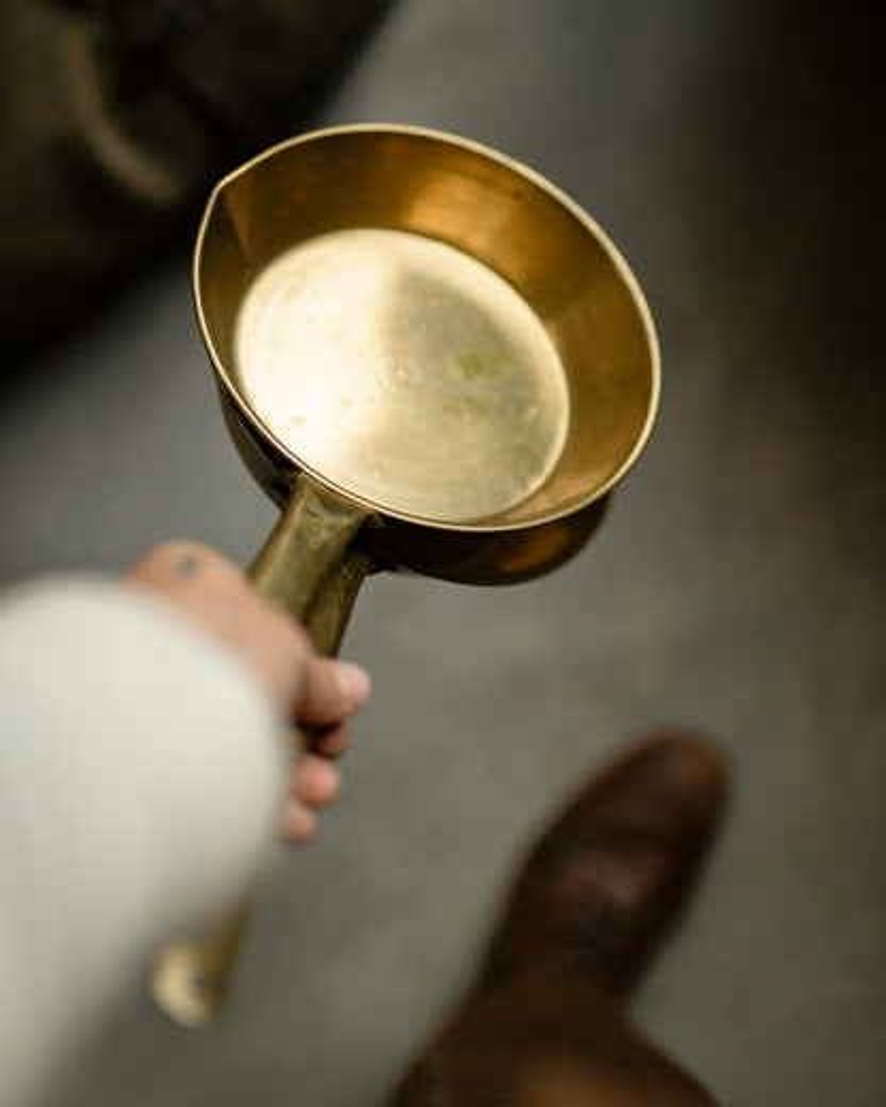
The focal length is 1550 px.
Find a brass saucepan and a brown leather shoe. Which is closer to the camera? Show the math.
Brass saucepan: at (412, 382), depth ≈ 56.7 cm
Brown leather shoe: at (614, 869), depth ≈ 93.3 cm
Comparison: 56.7 < 93.3
Closer to the camera: brass saucepan
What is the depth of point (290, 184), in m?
0.569
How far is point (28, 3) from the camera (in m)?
0.748
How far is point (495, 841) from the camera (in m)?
0.912
